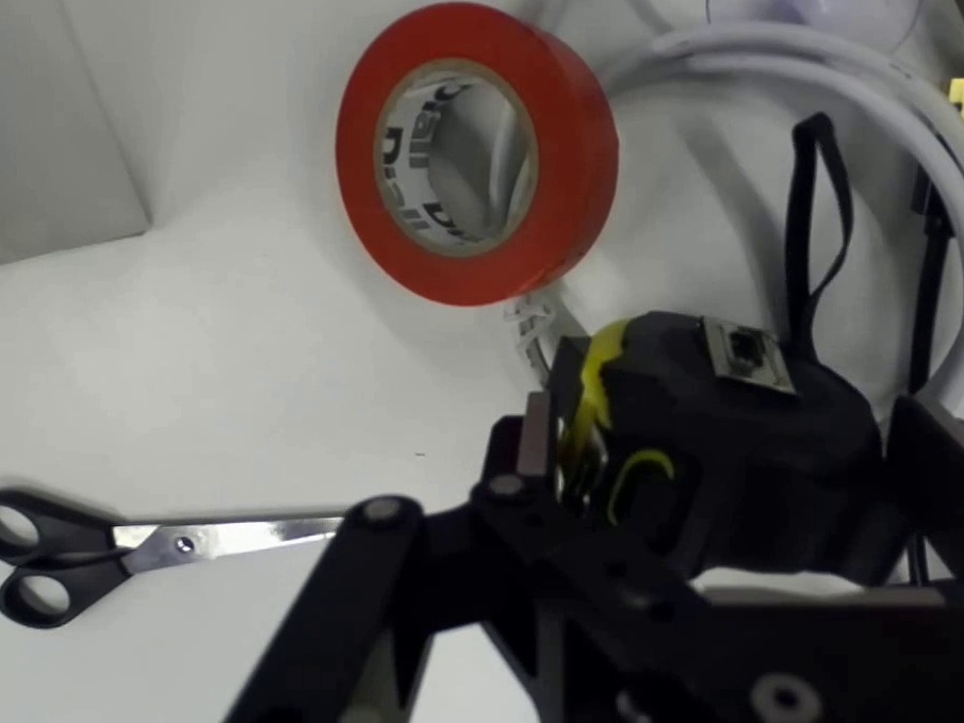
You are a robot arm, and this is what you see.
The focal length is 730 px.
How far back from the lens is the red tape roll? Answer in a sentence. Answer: The distance from the camera to the red tape roll is 154 millimeters.
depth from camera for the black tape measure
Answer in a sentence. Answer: In camera coordinates, the black tape measure has a depth of 144 millimeters.
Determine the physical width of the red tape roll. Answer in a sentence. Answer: In reality, the red tape roll is 67 millimeters wide.
